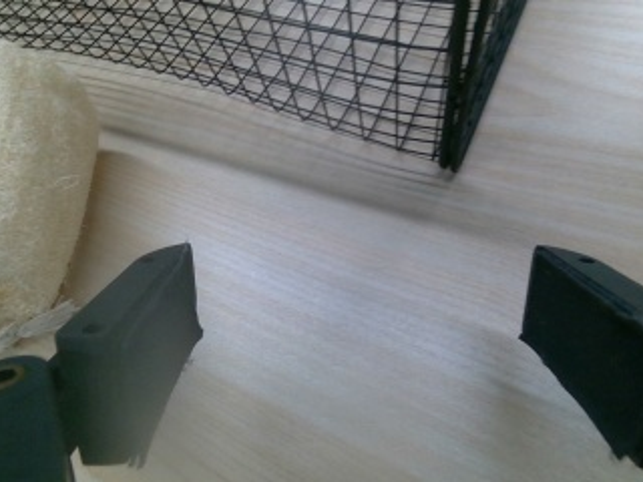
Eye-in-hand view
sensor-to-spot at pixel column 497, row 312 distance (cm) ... 12.7
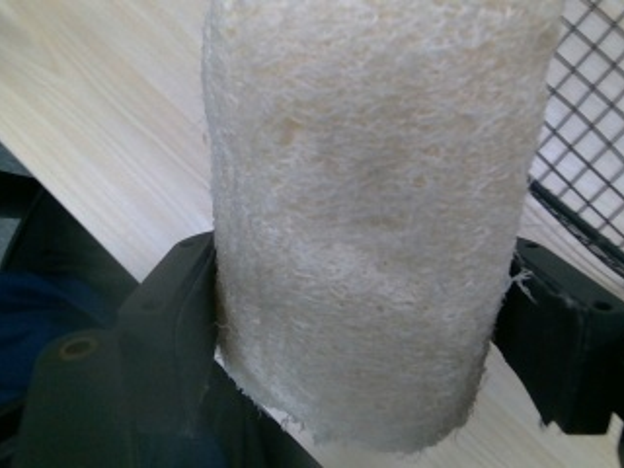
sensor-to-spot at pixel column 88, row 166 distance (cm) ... 28.5
